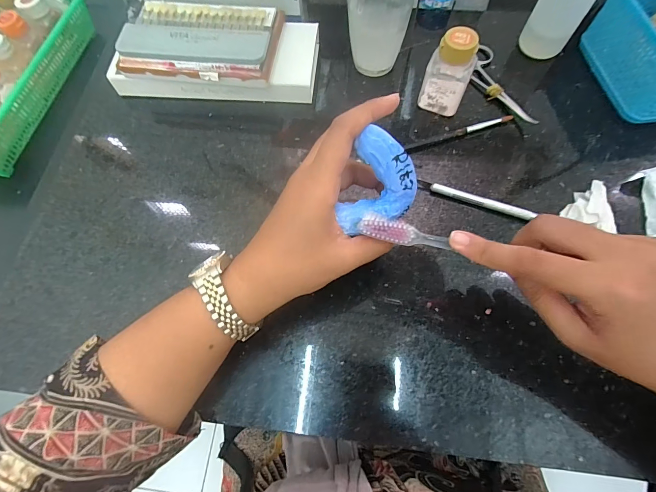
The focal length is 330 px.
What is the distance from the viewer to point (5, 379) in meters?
0.27

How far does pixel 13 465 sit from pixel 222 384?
0.396 feet

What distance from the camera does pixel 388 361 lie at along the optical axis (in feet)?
0.86

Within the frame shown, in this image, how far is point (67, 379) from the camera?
0.675 ft

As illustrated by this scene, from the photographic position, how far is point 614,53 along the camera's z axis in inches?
13.38

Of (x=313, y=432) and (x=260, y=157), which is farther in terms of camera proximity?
(x=260, y=157)

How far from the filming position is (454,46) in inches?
11.49

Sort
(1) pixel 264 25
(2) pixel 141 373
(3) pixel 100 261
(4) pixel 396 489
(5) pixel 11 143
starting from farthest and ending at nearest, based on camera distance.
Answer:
(5) pixel 11 143 > (1) pixel 264 25 > (3) pixel 100 261 > (4) pixel 396 489 > (2) pixel 141 373

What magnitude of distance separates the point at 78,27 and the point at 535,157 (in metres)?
0.63

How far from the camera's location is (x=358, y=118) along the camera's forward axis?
0.20m

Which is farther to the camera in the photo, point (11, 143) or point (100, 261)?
point (11, 143)

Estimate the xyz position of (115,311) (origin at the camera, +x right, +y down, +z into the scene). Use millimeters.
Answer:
(-183, 56, 287)

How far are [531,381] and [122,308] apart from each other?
338 millimetres

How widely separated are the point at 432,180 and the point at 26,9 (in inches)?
22.56

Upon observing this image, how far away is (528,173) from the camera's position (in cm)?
32.1

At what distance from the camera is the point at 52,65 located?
1.476 ft

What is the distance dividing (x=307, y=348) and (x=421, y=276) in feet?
0.37

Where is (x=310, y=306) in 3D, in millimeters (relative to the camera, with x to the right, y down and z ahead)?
(-15, 51, 281)

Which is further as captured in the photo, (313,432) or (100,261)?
(100,261)

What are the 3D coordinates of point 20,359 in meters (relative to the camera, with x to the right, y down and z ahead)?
(-0.254, 0.093, 0.274)

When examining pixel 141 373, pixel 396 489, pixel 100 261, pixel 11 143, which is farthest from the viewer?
pixel 11 143

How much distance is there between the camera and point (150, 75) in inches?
13.48

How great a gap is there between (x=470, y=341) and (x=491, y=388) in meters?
0.04
